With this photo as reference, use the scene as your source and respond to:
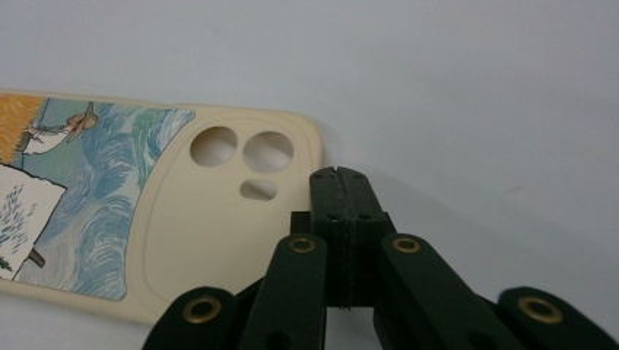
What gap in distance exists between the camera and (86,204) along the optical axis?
0.13 meters

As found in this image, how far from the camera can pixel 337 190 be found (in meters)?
0.09

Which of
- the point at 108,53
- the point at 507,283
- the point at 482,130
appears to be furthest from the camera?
the point at 108,53

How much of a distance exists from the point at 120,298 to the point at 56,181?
0.07 meters

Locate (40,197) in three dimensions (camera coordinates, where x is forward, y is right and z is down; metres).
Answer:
(0.130, -0.111, 0.010)

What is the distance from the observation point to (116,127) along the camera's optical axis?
140mm

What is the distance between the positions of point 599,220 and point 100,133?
0.20 metres

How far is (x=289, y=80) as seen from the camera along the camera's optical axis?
146 millimetres

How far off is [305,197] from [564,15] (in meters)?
0.15

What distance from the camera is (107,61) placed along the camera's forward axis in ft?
0.54

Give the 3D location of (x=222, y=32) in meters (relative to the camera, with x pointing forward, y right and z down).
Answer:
(0.165, -0.045, -0.074)

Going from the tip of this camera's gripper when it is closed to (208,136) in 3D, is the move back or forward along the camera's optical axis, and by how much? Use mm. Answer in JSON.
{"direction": "forward", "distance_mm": 19}

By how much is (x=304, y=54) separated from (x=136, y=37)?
0.308ft

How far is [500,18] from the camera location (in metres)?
0.15

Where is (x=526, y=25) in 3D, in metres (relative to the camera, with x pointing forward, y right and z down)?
(0.148, 0.102, -0.070)

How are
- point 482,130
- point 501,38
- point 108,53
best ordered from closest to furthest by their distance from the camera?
1. point 482,130
2. point 501,38
3. point 108,53

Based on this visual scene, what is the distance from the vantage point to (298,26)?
0.16 meters

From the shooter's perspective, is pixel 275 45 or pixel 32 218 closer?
pixel 32 218

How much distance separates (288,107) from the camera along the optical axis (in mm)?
140

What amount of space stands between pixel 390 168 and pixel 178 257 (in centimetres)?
8.0

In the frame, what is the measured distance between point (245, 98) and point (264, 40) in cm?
3.7

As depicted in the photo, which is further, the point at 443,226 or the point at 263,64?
the point at 263,64

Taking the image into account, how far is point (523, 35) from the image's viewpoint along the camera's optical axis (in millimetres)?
145

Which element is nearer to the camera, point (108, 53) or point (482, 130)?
point (482, 130)

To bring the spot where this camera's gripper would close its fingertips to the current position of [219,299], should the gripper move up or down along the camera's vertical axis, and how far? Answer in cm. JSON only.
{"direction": "down", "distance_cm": 1.7}

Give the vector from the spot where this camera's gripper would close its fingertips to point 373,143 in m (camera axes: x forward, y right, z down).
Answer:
(0.015, 0.017, -0.019)

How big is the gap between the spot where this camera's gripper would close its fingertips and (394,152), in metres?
0.03
